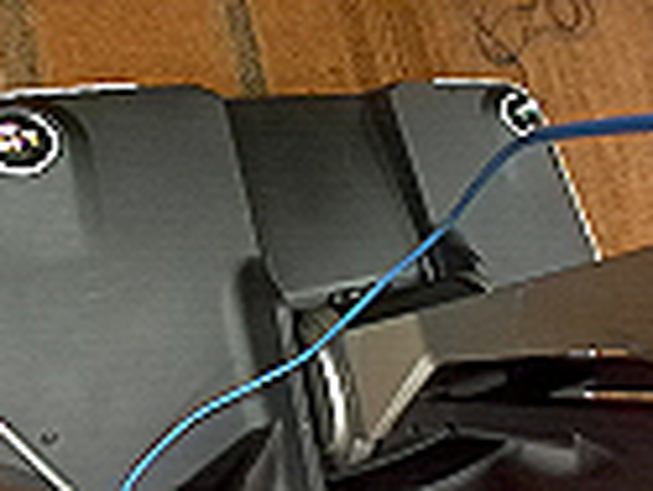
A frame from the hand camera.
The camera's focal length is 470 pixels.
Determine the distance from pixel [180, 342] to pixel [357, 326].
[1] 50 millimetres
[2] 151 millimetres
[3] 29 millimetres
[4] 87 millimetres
2

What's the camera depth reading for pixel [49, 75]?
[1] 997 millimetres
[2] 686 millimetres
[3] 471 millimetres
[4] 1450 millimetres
2

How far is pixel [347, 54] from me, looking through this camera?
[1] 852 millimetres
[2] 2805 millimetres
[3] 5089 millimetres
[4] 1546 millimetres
1

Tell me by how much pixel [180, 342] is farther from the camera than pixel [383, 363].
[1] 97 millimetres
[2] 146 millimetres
1

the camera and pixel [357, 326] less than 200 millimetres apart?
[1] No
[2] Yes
1

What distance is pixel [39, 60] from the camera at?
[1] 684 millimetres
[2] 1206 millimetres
1

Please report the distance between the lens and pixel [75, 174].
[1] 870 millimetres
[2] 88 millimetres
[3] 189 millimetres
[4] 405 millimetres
4

